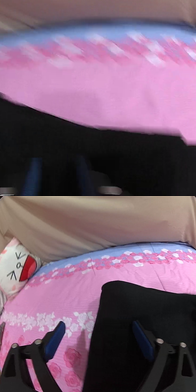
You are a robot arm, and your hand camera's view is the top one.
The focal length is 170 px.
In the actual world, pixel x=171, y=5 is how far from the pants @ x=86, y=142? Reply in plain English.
I'd say 41.7 centimeters.
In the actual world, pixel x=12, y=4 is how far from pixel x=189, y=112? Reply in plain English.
I'd say 47.2 centimeters.
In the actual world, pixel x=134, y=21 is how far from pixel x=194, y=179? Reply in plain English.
I'd say 43.2 centimeters.
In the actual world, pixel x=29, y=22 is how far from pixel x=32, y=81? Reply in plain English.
I'd say 27.1 centimeters.
